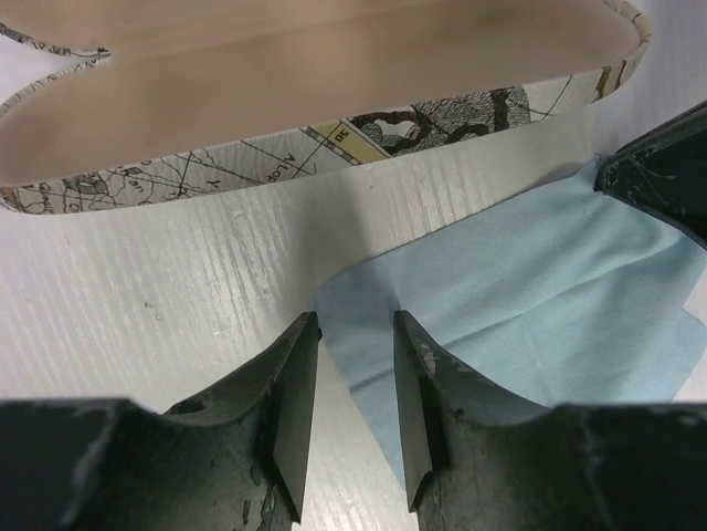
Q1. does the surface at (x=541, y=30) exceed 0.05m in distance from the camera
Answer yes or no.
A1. yes

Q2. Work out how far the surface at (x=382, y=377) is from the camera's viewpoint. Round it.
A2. 0.16m

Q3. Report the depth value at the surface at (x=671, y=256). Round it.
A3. 0.15m

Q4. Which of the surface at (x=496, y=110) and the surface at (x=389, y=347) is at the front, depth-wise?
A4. the surface at (x=496, y=110)

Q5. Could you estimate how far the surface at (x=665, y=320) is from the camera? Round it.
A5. 0.16m

